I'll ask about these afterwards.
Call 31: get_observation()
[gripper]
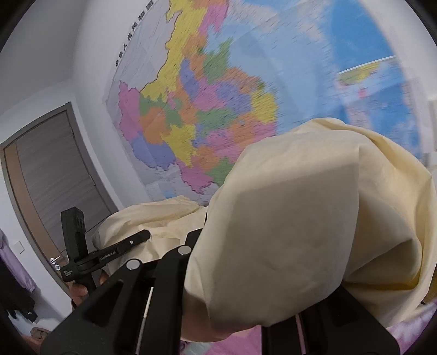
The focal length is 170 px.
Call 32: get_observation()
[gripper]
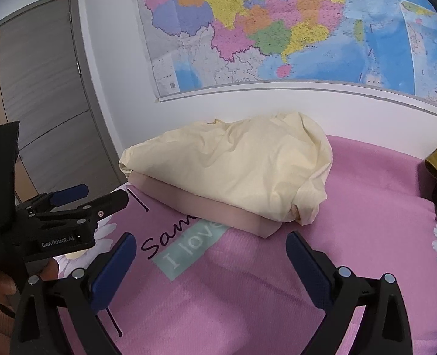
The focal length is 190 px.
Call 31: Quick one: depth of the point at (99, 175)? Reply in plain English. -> That's 44 inches.
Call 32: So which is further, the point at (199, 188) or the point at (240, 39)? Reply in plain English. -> That would be the point at (240, 39).
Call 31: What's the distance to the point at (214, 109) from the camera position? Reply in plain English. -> Close to 13 inches.
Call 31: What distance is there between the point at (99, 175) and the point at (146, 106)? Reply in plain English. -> Somewhere around 41 inches.
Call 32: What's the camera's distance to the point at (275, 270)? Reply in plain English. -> Approximately 7 inches.
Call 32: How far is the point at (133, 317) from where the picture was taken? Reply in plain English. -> 6 inches, roughly.
